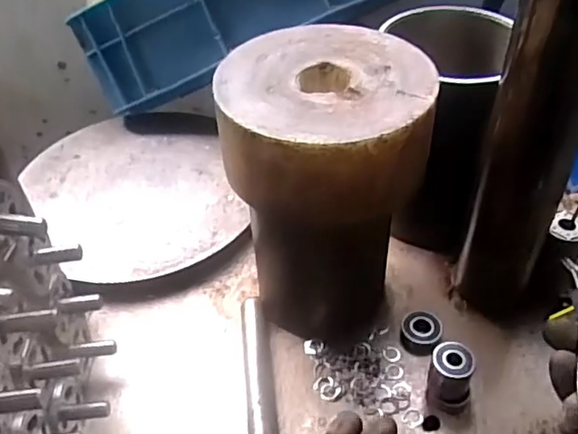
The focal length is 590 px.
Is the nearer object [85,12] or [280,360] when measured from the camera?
[280,360]

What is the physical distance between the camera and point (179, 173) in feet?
2.084

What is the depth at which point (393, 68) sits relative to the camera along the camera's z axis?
392 mm

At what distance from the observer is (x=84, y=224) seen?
57.5 centimetres

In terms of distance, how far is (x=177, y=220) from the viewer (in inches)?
22.90

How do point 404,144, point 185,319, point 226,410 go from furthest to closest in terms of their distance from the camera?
point 185,319, point 226,410, point 404,144

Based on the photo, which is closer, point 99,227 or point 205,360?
point 205,360

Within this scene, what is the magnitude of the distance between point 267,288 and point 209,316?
0.062 m

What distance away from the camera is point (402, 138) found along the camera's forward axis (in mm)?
350

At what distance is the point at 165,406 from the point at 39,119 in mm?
713

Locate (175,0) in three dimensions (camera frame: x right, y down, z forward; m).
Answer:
(-0.121, -0.231, 0.634)

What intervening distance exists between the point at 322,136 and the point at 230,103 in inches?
2.67

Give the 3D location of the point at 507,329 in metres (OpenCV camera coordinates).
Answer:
(0.187, 0.096, 0.494)

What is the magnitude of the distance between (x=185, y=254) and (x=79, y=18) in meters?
0.299

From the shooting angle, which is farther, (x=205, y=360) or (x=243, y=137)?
(x=205, y=360)

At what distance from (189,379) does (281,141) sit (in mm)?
237

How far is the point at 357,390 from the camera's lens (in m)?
0.460

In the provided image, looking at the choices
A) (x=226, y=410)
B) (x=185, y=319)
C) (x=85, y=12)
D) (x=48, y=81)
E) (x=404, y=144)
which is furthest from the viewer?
(x=48, y=81)

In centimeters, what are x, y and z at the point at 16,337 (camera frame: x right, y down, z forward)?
(-16.8, 7.4, 36.8)

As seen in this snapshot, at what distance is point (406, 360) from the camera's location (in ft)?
1.563

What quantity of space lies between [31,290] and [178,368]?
151mm

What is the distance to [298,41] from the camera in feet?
1.400

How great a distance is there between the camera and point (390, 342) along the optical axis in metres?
0.488
